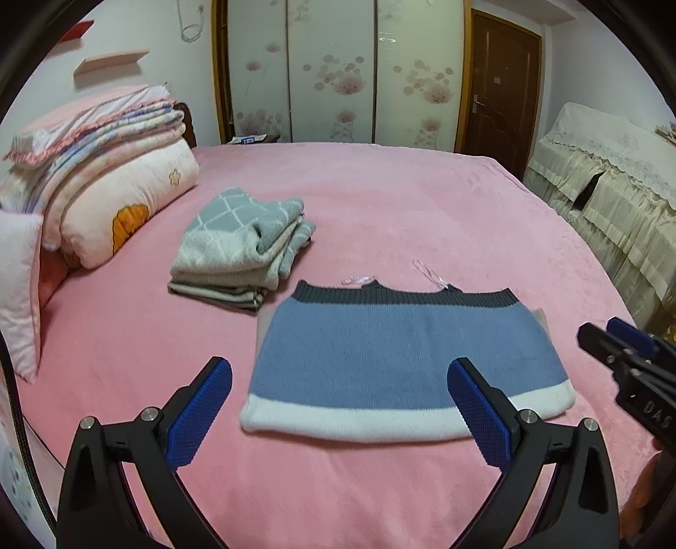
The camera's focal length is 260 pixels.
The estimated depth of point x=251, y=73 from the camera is 1.43 m.
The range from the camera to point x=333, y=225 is 0.56 m.
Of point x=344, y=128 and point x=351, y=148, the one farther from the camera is point x=344, y=128.
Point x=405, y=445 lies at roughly 0.23 m from the camera.
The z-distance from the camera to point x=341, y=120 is 1.67 m.
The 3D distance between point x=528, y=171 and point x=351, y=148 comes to 1.35 m.
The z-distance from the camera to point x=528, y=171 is 1.37 m.
